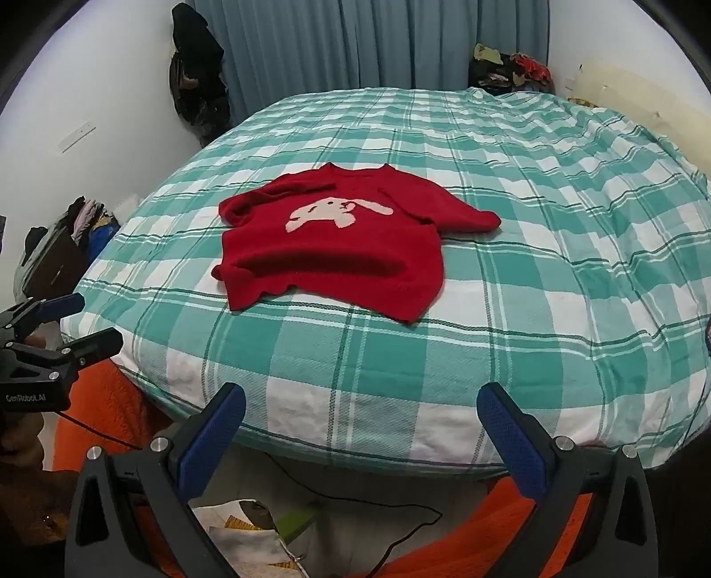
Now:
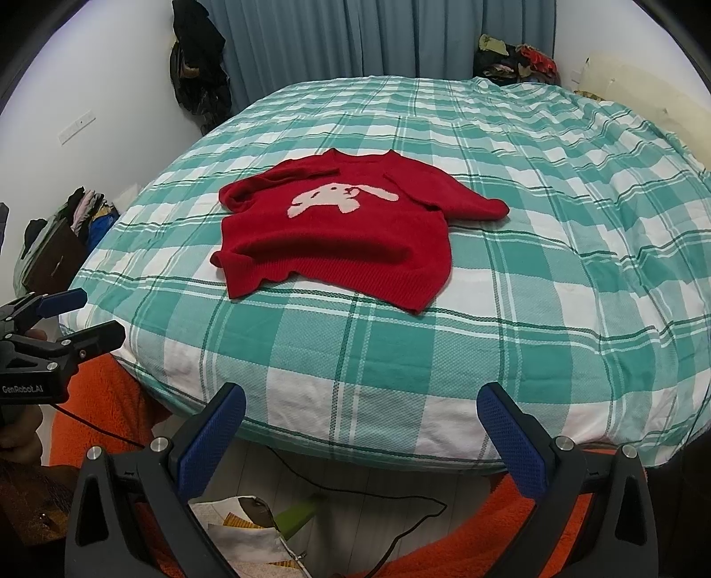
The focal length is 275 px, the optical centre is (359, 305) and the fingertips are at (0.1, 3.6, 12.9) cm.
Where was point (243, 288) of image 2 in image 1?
[243, 301]
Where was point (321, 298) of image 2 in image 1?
[318, 310]
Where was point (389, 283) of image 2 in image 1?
[383, 295]
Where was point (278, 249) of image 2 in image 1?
[277, 262]
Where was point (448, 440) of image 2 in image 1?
[441, 445]
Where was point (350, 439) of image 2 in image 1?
[347, 444]
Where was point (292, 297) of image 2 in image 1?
[290, 309]
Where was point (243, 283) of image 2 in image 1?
[243, 296]
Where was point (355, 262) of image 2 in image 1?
[351, 276]
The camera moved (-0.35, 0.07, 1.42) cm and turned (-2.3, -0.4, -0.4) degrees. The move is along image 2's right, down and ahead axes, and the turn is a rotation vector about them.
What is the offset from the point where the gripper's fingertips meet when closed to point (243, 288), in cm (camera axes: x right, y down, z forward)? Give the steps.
In image 1: (243, 301)
Lens distortion: small
Without the rotation = (243, 301) rotated by (2.3, 0.4, 0.4) degrees = (245, 289)
Disparity in x = 245 - 243 = 2 px, too small to triangulate
Depth by eye ≈ 33.1 cm
Right of the camera ≈ -14.9 cm
Down from the camera ≈ -2.2 cm
From the fingertips = (right, down, depth) - fingertips = (-14.9, -2.2, 33.1) - (0.1, 3.6, 12.9) = (-15.0, -5.8, 20.2) cm
Between the fingers? no
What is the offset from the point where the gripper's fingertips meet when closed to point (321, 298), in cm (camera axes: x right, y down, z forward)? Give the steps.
In image 1: (318, 310)
Lens distortion: small
Without the rotation = (318, 310) rotated by (2.3, 0.4, 0.4) degrees = (320, 299)
Disparity in x = 320 - 321 = -1 px, too small to triangulate
Depth by eye ≈ 31.7 cm
Right of the camera ≈ -4.5 cm
Down from the camera ≈ -0.9 cm
From the fingertips = (right, down, depth) - fingertips = (-4.5, -0.9, 31.7) - (0.1, 3.6, 12.9) = (-4.6, -4.5, 18.8) cm
Between the fingers? no
